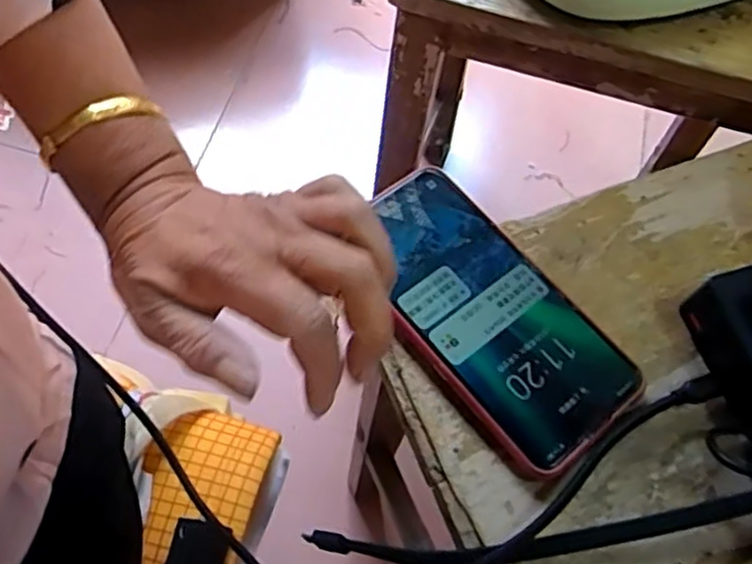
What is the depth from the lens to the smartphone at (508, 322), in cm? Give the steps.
Opposite edges: (373, 202), (603, 433)
Physical size across the view ~ 16.3 cm
Apparent size = sqrt((603 - 373)**2 + (433 - 202)**2) = 326 px
Focal length ~ 680 px
Distance from the camera = focal length * physical size / apparent size = 680 * 16.3 / 326 = 34.0 cm
